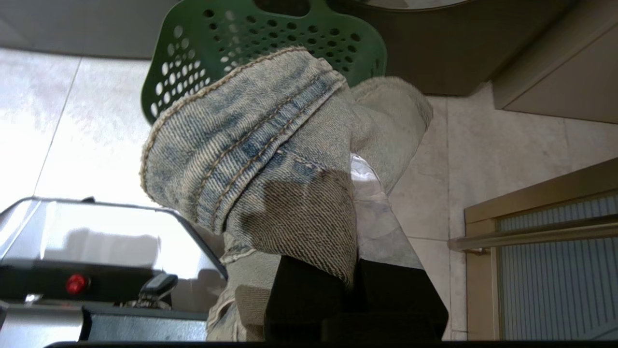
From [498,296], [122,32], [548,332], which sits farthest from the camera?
[122,32]

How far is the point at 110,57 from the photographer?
0.838 meters

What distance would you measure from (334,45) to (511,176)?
0.596 metres

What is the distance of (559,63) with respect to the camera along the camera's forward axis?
679mm

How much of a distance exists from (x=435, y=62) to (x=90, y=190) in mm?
880

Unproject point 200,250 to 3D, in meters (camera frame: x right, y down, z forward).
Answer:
(-0.178, 0.125, 0.522)

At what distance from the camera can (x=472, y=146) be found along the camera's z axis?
2.786 feet

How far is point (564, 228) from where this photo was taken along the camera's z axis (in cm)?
40.5

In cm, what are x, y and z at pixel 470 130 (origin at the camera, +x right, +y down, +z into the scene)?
(44.1, -11.8, 85.9)

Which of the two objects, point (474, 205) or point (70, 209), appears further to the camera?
point (474, 205)

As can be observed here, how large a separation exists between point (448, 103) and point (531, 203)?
15.74 inches

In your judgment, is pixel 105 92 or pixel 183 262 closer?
pixel 183 262

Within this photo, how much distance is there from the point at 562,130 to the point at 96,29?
1238mm

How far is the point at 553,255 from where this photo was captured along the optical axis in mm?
509

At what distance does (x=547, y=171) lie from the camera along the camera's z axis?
85.5 centimetres

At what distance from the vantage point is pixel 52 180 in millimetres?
780

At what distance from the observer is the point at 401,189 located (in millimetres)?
805
